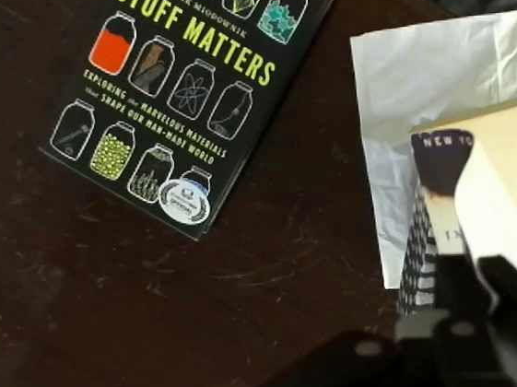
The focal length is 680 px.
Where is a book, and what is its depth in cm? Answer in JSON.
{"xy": [193, 52], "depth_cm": 51.2}
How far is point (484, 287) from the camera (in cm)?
16.0
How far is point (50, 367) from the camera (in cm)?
59.8
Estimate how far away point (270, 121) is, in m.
0.533
